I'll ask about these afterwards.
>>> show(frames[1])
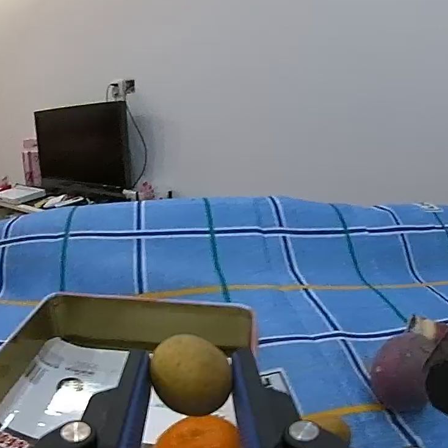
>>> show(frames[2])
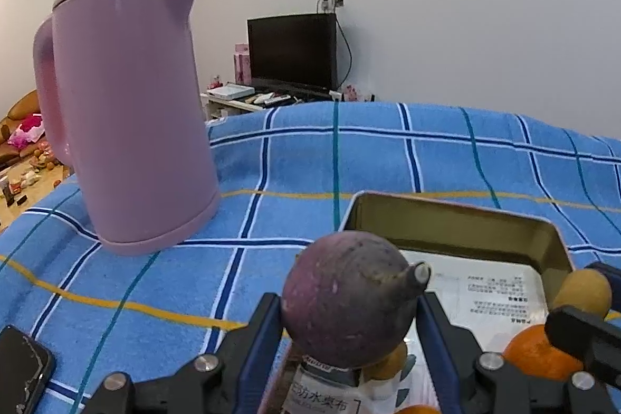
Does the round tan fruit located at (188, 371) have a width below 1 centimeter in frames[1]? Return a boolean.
False
